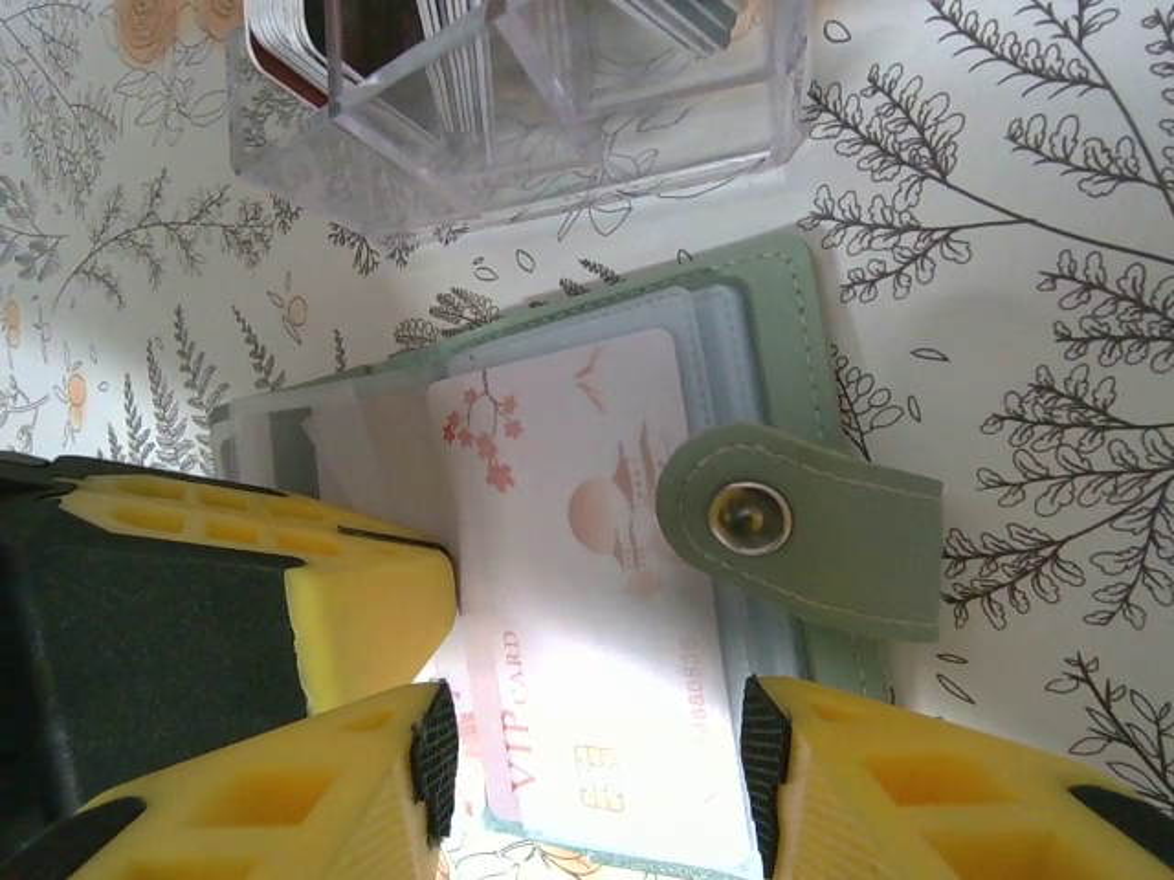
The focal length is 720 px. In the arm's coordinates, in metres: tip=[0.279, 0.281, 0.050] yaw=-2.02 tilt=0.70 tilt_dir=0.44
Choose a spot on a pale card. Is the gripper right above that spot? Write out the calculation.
Pale card: pixel (587, 605)
Where the gripper would land: (707, 645)
Gap right in the picture ≈ -0.022 m
Gap up in the picture ≈ 0.005 m
Picture right, in the arm's axes = (cos(yaw), sin(yaw)) = (cos(-2.02), sin(-2.02)) = (-0.434, -0.901)
Picture up, in the arm's axes = (-sin(yaw), cos(yaw)) = (0.901, -0.434)
Move = gap right · picture right + gap up · picture up = -0.022 · (-0.434, -0.901) + 0.005 · (0.901, -0.434) = (0.014, 0.018) m
New position = tip + move = (0.279, 0.281) + (0.014, 0.018) = (0.293, 0.299) m
Distance to move = √(0.014² + 0.018²) = 0.023 m
Lined up (within 0.02 m)? 0.023 ≥ 0.02, so no
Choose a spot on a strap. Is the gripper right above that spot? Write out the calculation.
Strap: pixel (826, 541)
Where the gripper would land: (707, 645)
Gap right in the picture ≈ 0.022 m
Gap up in the picture ≈ 0.019 m
Picture right, in the arm's axes = (cos(yaw), sin(yaw)) = (cos(-2.02), sin(-2.02)) = (-0.434, -0.901)
Picture up, in the arm's axes = (-sin(yaw), cos(yaw)) = (0.901, -0.434)
Move = gap right · picture right + gap up · picture up = 0.022 · (-0.434, -0.901) + 0.019 · (0.901, -0.434) = (0.008, -0.028) m
New position = tip + move = (0.279, 0.281) + (0.008, -0.028) = (0.287, 0.253) m
Distance to move = √(0.008² + (-0.028)²) = 0.029 m
Lined up (within 0.02 m)? 0.029 ≥ 0.02, so no
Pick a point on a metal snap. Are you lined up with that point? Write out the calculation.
Metal snap: pixel (743, 517)
Where the gripper would land: (707, 645)
Gap right in the picture ≈ 0.011 m
Gap up in the picture ≈ 0.023 m
Picture right, in the arm's axes = (cos(yaw), sin(yaw)) = (cos(-2.02), sin(-2.02)) = (-0.434, -0.901)
Picture up, in the arm's axes = (-sin(yaw), cos(yaw)) = (0.901, -0.434)
Move = gap right · picture right + gap up · picture up = 0.011 · (-0.434, -0.901) + 0.023 · (0.901, -0.434) = (0.016, -0.020) m
New position = tip + move = (0.279, 0.281) + (0.016, -0.020) = (0.295, 0.261) m
Distance to move = √(0.016² + (-0.020)²) = 0.026 m
Lined up (within 0.02 m)? 0.026 ≥ 0.02, so no
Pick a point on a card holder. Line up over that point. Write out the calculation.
Card holder: pixel (789, 330)
Where the gripper would land: (707, 645)
Gap right in the picture ≈ 0.014 m
Gap up in the picture ≈ 0.052 m
Picture right, in the arm's axes = (cos(yaw), sin(yaw)) = (cos(-2.02), sin(-2.02)) = (-0.434, -0.901)
Picture up, in the arm's axes = (-sin(yaw), cos(yaw)) = (0.901, -0.434)
Move = gap right · picture right + gap up · picture up = 0.014 · (-0.434, -0.901) + 0.052 · (0.901, -0.434) = (0.041, -0.035) m
New position = tip + move = (0.279, 0.281) + (0.041, -0.035) = (0.320, 0.246) m
Distance to move = √(0.041² + (-0.035)²) = 0.054 m
Lined up before moving (within 0.02 m)? 0.054 ≥ 0.02, so no
